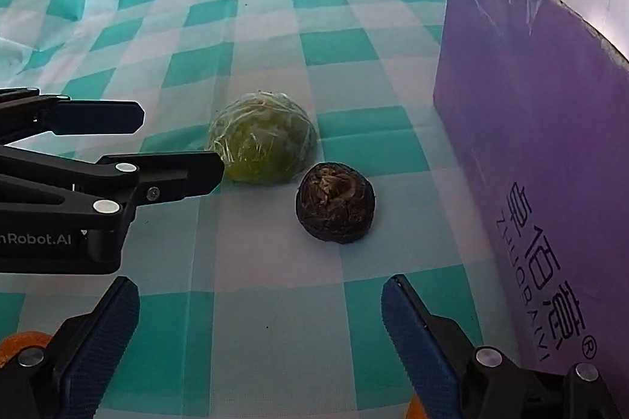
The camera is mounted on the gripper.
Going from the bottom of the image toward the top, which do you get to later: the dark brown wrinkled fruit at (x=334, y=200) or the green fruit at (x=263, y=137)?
the green fruit
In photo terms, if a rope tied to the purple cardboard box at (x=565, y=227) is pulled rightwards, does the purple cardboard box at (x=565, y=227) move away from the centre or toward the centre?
away from the centre
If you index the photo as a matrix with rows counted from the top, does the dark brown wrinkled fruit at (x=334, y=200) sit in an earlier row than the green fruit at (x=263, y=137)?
no
